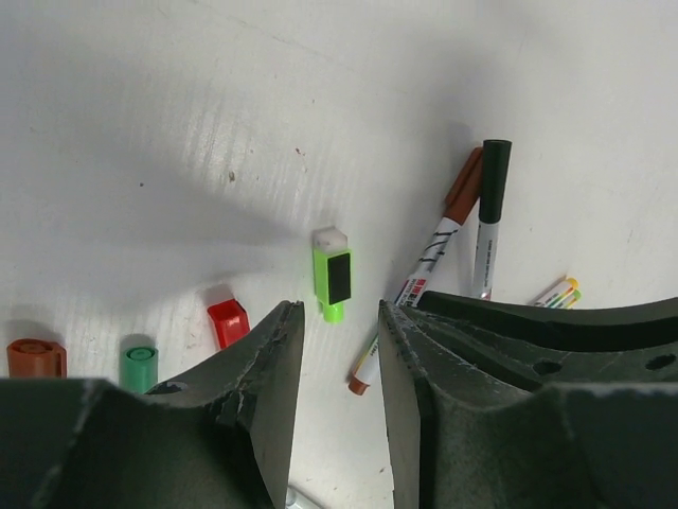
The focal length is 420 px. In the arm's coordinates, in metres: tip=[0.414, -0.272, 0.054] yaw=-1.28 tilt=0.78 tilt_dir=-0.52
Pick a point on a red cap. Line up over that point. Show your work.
Red cap: pixel (229, 317)
Going straight down, the gripper lands at: (296, 279)
Offset right in the image ≈ -0.032 m
Offset up in the image ≈ -0.004 m
Image right, in the arm's axes = (cos(yaw), sin(yaw)) = (cos(-1.28), sin(-1.28)) = (0.287, -0.958)
Image up, in the arm's axes = (-sin(yaw), cos(yaw)) = (0.958, 0.287)
Move = offset right × image right + offset up × image up = -0.032 × (0.287, -0.958) + (-0.004) × (0.958, 0.287) = (-0.013, 0.030) m
Goal = tip + move = (0.414, -0.272) + (-0.013, 0.030) = (0.401, -0.242) m
Distance to move = √((-0.013)² + 0.030²) = 0.033 m
Already lined up (within 0.02 m)? 0.033 ≥ 0.02, so no
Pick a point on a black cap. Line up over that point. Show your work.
Black cap: pixel (495, 148)
Going straight down, the gripper lands at: (296, 279)
Offset right in the image ≈ 0.089 m
Offset up in the image ≈ 0.050 m
Image right, in the arm's axes = (cos(yaw), sin(yaw)) = (cos(-1.28), sin(-1.28)) = (0.287, -0.958)
Image up, in the arm's axes = (-sin(yaw), cos(yaw)) = (0.958, 0.287)
Move = offset right × image right + offset up × image up = 0.089 × (0.287, -0.958) + 0.050 × (0.958, 0.287) = (0.073, -0.071) m
Goal = tip + move = (0.414, -0.272) + (0.073, -0.071) = (0.487, -0.343) m
Distance to move = √(0.073² + (-0.071)²) = 0.102 m
Already lined up (within 0.02 m)? 0.102 ≥ 0.02, so no
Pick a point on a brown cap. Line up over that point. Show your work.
Brown cap: pixel (32, 357)
Going straight down, the gripper lands at: (296, 279)
Offset right in the image ≈ -0.092 m
Offset up in the image ≈ 0.000 m
Image right, in the arm's axes = (cos(yaw), sin(yaw)) = (cos(-1.28), sin(-1.28)) = (0.287, -0.958)
Image up, in the arm's axes = (-sin(yaw), cos(yaw)) = (0.958, 0.287)
Move = offset right × image right + offset up × image up = -0.092 × (0.287, -0.958) + 0.000 × (0.958, 0.287) = (-0.026, 0.088) m
Goal = tip + move = (0.414, -0.272) + (-0.026, 0.088) = (0.388, -0.184) m
Distance to move = √((-0.026)² + 0.088²) = 0.092 m
Already lined up (within 0.02 m)? 0.092 ≥ 0.02, so no
